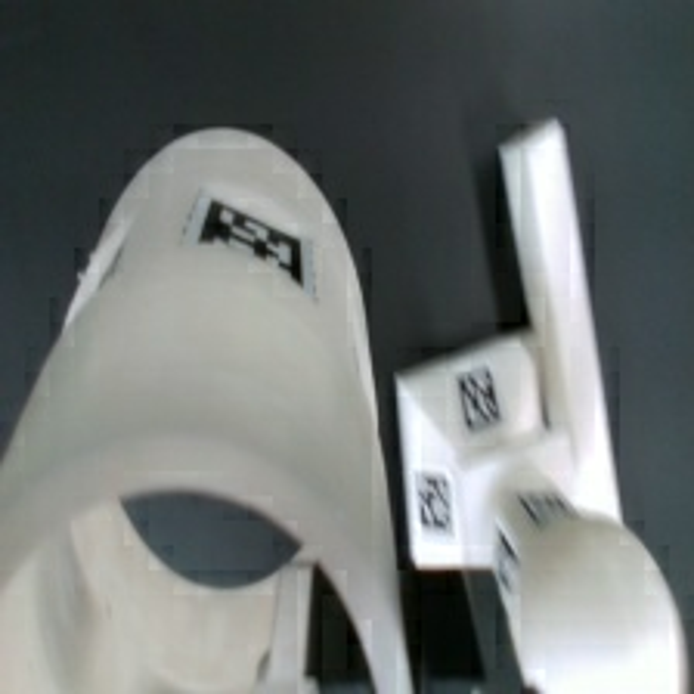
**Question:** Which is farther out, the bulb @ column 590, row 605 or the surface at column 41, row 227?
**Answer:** The surface at column 41, row 227.

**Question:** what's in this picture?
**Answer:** a close-up of some white parts with black-and-white square markers on them, including a big hollow rounded piece on the left and a blocky piece, a long bar and a rounded piece on the right.

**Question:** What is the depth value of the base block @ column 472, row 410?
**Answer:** 28.6 cm.

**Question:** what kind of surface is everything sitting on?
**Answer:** a plain dark grey surface

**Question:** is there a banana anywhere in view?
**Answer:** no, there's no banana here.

